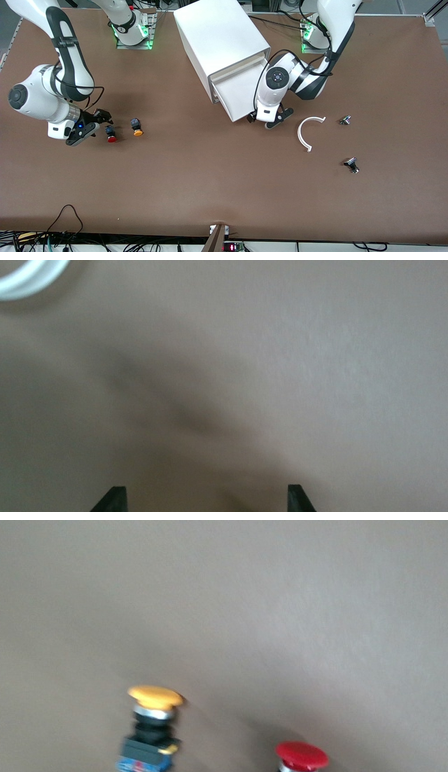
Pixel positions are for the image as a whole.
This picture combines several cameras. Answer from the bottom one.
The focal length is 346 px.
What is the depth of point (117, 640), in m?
0.296
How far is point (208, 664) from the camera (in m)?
0.284
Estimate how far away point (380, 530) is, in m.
0.253
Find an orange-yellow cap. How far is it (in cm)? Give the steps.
Pixel: (154, 697)
Edges: (128, 694), (184, 702)
Size in pixels = sqrt((184 - 128)**2 + (702 - 694)**2) = 57 px
Physical size ~ 4.2 cm
Distance from the camera = focal length * physical size / size in pixels = 346 * 4.2 / 57 = 25.5 cm
